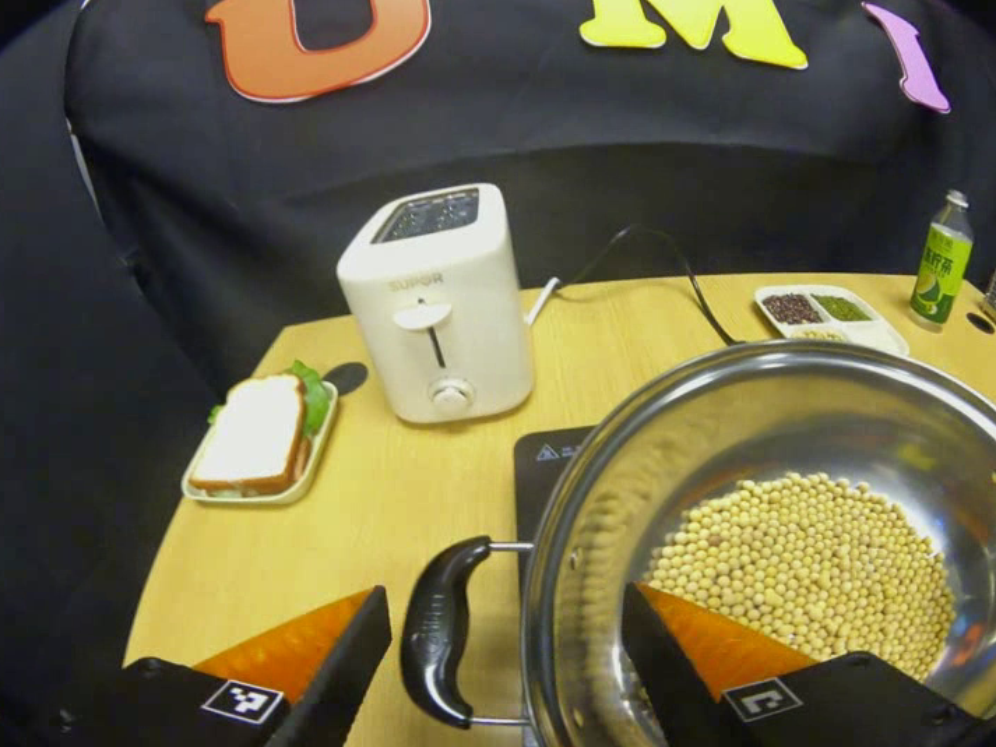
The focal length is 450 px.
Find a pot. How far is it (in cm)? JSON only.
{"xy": [763, 411], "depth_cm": 19.5}
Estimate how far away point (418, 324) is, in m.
0.28
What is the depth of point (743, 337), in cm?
41.3
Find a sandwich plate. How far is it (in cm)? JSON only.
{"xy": [199, 494], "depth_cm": 31.5}
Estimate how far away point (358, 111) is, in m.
0.39
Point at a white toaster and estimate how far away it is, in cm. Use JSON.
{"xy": [428, 271], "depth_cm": 26.4}
